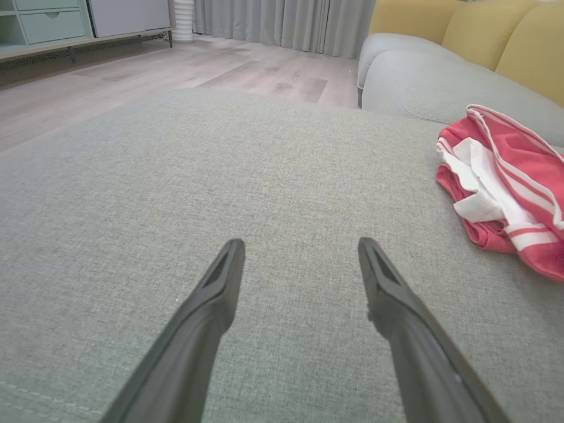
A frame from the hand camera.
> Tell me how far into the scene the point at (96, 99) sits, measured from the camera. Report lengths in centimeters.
141.9
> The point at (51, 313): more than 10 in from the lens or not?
No.
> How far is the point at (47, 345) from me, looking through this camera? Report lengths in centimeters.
13.9
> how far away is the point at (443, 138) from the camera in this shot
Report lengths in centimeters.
25.4
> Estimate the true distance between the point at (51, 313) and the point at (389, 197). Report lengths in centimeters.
23.4
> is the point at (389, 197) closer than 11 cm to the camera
No.
